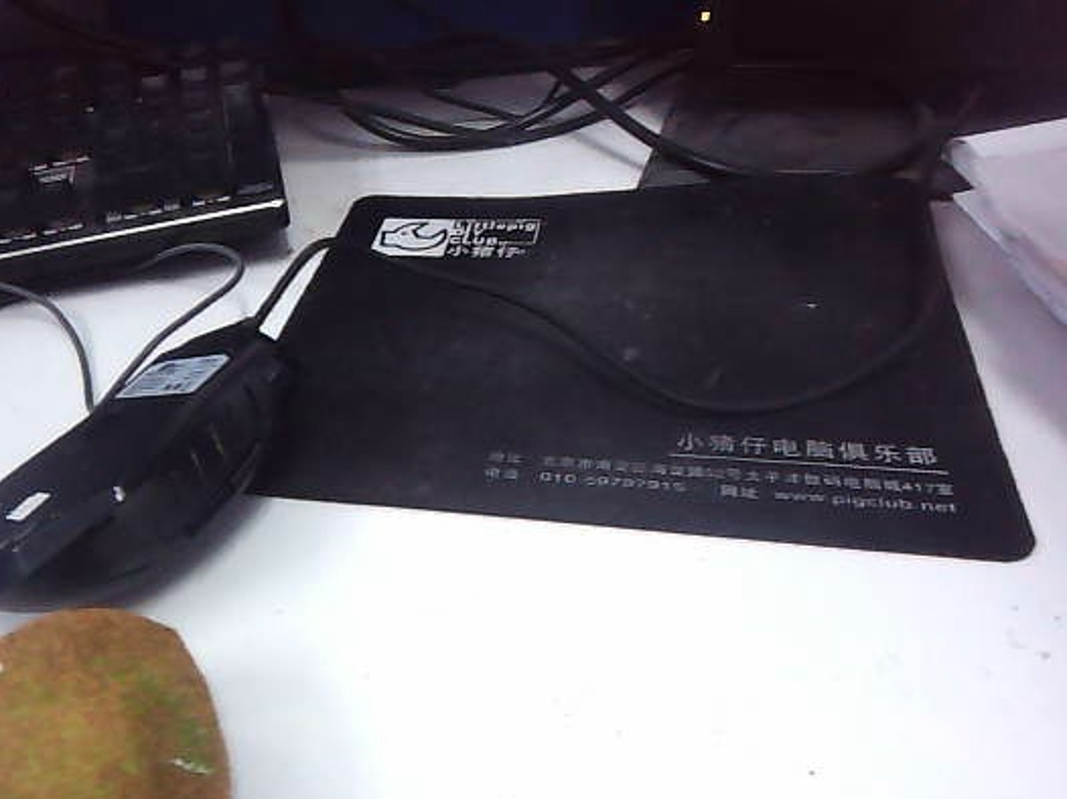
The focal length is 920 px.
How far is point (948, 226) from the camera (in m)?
0.38
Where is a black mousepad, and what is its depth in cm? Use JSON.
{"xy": [664, 364], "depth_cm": 32.5}
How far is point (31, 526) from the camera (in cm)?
23.2
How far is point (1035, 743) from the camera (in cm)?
21.3
